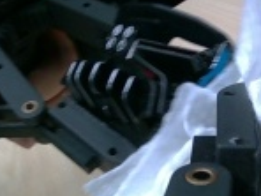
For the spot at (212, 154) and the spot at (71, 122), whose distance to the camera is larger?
spot at (71, 122)
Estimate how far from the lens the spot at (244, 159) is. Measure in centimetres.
7.2
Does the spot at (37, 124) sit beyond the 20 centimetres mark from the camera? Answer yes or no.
no
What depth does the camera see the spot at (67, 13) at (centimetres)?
18.0
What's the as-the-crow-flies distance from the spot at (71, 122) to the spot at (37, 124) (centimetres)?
1.3
